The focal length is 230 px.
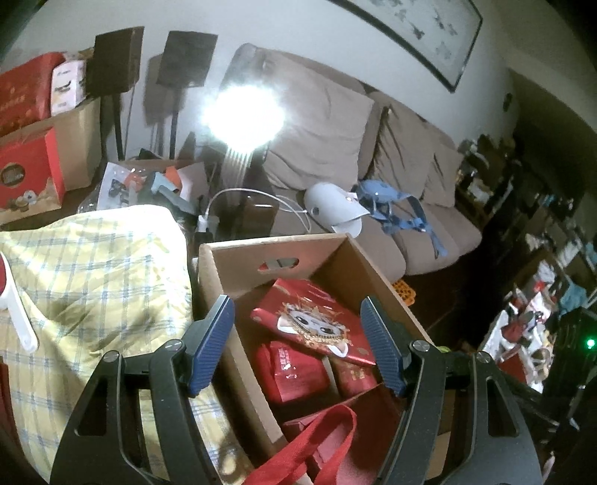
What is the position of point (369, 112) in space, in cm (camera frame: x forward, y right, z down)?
(96.9, 35.6, -62.7)

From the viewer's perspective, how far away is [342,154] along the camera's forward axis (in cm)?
93.0

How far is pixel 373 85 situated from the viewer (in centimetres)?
110.2

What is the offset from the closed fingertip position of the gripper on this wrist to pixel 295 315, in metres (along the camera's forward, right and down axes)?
(0.150, -0.002, 0.061)

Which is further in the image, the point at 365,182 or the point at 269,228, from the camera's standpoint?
the point at 365,182

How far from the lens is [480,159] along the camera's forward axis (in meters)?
1.874

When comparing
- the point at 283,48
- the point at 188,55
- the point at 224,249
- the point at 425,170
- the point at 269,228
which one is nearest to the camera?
the point at 224,249

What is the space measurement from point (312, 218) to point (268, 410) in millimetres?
650

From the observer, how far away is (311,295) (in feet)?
1.216

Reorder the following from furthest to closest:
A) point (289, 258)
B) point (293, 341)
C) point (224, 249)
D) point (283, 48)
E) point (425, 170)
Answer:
point (425, 170), point (283, 48), point (289, 258), point (224, 249), point (293, 341)

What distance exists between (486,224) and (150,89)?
8.058ft

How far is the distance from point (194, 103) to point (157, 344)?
103.0 centimetres

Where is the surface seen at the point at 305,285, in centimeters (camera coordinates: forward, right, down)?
(39.0, 1.5, 7.9)

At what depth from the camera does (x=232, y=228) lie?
0.466 meters

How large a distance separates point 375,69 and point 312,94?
64.9 centimetres

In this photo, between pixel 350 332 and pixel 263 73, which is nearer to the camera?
pixel 350 332

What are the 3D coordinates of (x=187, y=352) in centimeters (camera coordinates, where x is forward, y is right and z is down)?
(7.2, -4.1, 4.2)

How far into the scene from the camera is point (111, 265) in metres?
0.221

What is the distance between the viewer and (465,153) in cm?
197.3

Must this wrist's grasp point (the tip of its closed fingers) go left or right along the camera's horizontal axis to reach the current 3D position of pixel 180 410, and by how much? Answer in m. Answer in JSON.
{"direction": "left", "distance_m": 0.032}

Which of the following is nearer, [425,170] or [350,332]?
[350,332]

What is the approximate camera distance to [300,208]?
782mm

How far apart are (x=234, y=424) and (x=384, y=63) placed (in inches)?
63.45

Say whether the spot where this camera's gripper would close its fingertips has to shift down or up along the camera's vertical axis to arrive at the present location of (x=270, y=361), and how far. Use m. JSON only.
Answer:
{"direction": "down", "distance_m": 0.100}

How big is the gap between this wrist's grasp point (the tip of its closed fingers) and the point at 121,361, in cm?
9.8

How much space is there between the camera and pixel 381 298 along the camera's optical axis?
1.071 ft

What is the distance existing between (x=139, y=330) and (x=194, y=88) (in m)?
1.017
